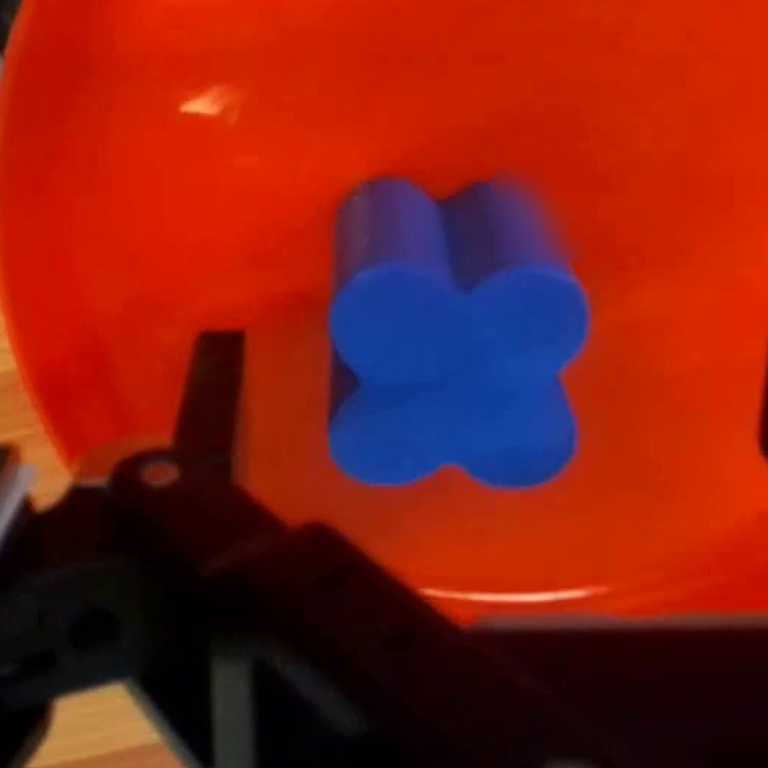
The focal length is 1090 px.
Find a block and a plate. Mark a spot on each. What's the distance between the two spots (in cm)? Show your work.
Block: pixel (461, 373), depth ≈ 15.8 cm
Plate: pixel (718, 91), depth ≈ 16.8 cm
Offset in the image plane ≈ 5.9 cm
Depth offset = 16.8 − 15.8 = 1.0 cm
Total distance = √(offset in the image plane² + depth offset²) = √(5.9² + 1.0²) = 6.0 cm
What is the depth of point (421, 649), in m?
0.083
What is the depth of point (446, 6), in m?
0.168
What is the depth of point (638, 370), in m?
0.186
